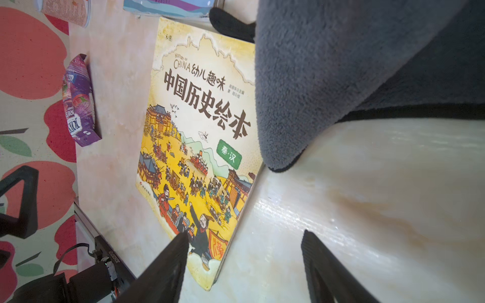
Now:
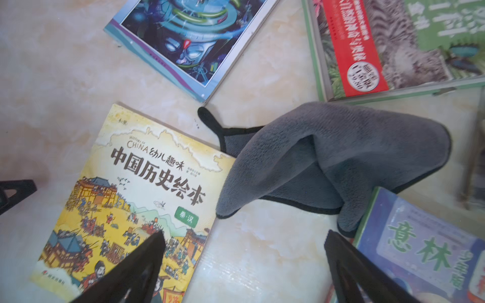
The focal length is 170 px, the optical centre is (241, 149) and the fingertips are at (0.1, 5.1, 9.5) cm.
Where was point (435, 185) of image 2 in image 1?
out of view
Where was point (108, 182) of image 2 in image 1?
[165, 110]
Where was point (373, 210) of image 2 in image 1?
out of view
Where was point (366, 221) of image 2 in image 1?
out of view
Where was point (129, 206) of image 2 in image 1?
[180, 135]
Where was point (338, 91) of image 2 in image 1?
out of view
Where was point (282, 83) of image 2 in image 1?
out of view
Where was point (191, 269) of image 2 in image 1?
[233, 220]
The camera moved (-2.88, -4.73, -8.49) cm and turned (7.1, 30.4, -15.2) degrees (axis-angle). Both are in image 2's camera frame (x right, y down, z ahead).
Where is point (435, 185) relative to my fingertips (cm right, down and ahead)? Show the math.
In image 1: out of view, so can't triangulate
Estimated depth ≈ 21.2 cm
Right of the camera ≈ 24.3 cm
Down from the camera ≈ 4.2 cm
Offset = (right, down, depth) - fingertips = (24.3, 4.2, 21.2) - (0.1, 5.1, 9.5) = (24.2, -0.9, 11.7) cm
Between the fingers? no
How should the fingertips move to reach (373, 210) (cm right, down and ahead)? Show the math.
In image 1: out of view, so can't triangulate
Estimated depth ≈ 19.1 cm
Right of the camera ≈ 14.8 cm
Down from the camera ≈ 6.5 cm
Offset = (right, down, depth) - fingertips = (14.8, 6.5, 19.1) - (0.1, 5.1, 9.5) = (14.7, 1.4, 9.6) cm
Between the fingers? no
